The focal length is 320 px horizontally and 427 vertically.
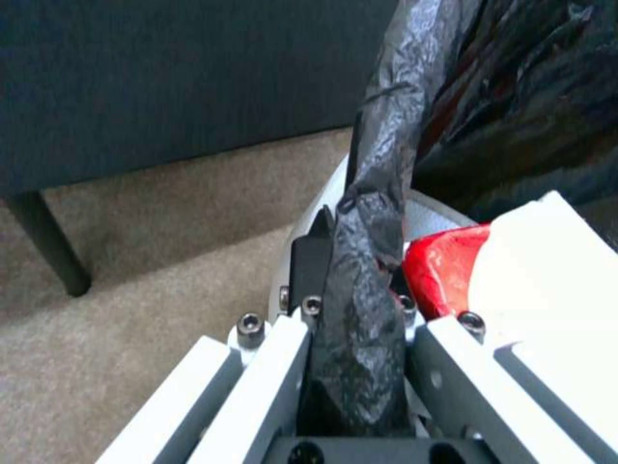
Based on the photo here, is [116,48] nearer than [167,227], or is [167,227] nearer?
[116,48]

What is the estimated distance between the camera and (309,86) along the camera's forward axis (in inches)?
11.55

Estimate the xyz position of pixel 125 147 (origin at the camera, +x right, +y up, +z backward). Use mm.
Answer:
(-142, 47, -247)

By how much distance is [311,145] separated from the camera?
1.949 ft

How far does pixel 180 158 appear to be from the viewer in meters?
0.280

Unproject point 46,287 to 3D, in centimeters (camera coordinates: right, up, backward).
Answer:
(-31.9, -5.6, -38.3)

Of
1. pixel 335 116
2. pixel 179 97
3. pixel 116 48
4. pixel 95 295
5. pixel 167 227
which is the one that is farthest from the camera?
pixel 167 227

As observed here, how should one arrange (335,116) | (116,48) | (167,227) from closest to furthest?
1. (116,48)
2. (335,116)
3. (167,227)

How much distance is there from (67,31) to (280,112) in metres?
0.163

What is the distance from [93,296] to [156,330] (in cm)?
8.4

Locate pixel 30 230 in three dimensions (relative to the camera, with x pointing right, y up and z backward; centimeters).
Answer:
(-26.2, -0.2, -29.7)

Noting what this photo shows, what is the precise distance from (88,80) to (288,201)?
1.135 feet

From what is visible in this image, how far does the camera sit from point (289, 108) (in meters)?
0.300

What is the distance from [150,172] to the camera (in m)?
0.483

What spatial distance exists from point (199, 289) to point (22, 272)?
206 mm

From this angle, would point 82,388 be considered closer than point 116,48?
No

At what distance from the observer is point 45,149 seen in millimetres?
220

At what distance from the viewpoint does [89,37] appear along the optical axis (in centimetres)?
18.7

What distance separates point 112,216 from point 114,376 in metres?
0.167

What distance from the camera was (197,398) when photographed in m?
0.070

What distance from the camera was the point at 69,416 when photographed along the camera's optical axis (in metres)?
0.341

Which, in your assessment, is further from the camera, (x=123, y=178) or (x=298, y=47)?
(x=123, y=178)

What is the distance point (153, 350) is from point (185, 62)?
282mm
